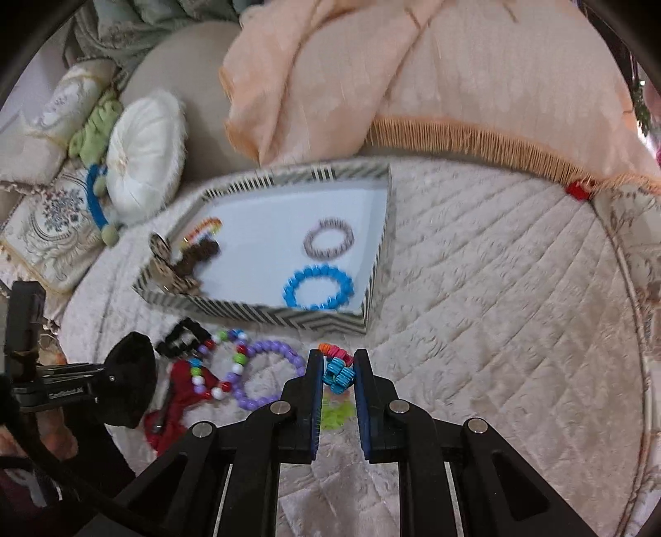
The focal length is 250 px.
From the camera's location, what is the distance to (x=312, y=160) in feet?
1.413

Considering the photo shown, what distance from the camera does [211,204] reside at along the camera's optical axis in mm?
417

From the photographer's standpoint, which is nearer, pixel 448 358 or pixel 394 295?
pixel 448 358

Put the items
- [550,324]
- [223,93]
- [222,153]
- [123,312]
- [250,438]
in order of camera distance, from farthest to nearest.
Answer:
[222,153] → [223,93] → [123,312] → [550,324] → [250,438]

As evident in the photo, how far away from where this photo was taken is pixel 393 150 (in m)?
0.376

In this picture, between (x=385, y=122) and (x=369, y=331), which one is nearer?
(x=369, y=331)

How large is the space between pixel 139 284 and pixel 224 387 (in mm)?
237

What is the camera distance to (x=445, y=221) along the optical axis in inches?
10.38

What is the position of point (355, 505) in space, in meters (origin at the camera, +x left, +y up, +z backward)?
(-0.015, -0.141, -0.125)

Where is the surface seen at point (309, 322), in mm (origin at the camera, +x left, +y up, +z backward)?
(18, -24, -205)

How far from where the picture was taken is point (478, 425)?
6.1 cm

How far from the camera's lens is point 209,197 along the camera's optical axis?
40.8cm

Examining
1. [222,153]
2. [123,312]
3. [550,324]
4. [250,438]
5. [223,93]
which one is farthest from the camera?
[222,153]

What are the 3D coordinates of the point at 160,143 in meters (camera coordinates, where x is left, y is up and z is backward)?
(0.406, 0.353, -0.421)

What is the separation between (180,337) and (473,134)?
0.492 m

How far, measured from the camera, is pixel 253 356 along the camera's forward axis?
0.216m

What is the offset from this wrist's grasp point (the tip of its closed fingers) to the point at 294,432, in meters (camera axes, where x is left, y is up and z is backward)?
(0.013, -0.006, 0.060)

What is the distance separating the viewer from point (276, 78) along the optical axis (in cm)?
32.6

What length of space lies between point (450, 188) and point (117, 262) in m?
0.685

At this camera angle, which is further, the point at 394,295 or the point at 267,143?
the point at 267,143

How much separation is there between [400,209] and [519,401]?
247mm

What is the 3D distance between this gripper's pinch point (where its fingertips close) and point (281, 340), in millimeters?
103

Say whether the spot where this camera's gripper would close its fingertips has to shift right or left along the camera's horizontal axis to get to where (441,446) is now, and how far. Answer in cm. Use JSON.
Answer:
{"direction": "right", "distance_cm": 3.1}

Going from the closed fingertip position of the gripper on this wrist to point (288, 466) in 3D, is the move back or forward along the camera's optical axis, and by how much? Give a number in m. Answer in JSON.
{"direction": "forward", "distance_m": 0.021}

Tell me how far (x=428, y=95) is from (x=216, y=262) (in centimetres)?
38.8

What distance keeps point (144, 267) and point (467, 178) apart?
0.493 m

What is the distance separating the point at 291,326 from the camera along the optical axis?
223mm
